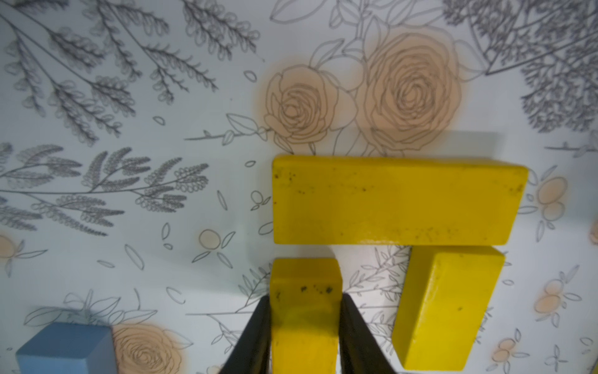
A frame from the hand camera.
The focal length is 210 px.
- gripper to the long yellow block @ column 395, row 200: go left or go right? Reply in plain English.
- Right!
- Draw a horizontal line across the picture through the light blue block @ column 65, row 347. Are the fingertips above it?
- Yes.
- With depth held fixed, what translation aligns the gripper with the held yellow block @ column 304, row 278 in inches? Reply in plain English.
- You'd go 0.0 inches to the right and 0.7 inches up.
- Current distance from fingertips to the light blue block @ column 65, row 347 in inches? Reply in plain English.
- Around 4.2 inches to the light blue block @ column 65, row 347.
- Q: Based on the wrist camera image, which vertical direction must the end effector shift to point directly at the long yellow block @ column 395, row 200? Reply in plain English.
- Needs to go up.
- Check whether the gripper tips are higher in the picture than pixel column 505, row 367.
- Yes.
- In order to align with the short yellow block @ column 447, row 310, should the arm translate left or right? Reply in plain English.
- Right, as far as I can tell.
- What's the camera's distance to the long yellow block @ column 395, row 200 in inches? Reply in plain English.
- Maybe 3.0 inches.
